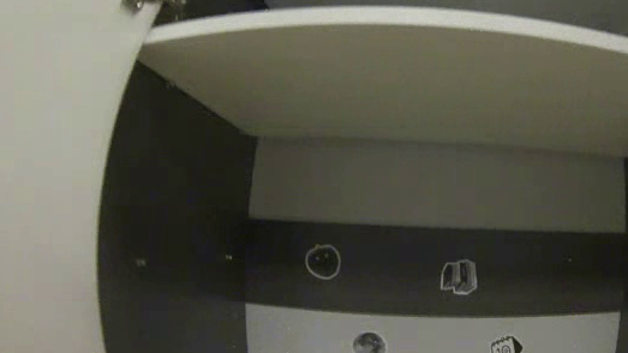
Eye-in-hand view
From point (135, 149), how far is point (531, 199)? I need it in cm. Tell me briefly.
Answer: The distance of point (135, 149) from point (531, 199) is about 40.3 cm.
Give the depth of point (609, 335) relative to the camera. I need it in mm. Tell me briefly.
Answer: The camera is separated from point (609, 335) by 335 mm.
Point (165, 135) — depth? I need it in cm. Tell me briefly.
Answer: Looking through the camera, point (165, 135) is about 29.7 cm away.
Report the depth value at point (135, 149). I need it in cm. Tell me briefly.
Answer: In camera coordinates, point (135, 149) has a depth of 25.8 cm.
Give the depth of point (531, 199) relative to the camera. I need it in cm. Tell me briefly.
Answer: Seen from the camera, point (531, 199) lies at a depth of 39.1 cm.
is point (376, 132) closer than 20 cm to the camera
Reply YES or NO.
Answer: NO
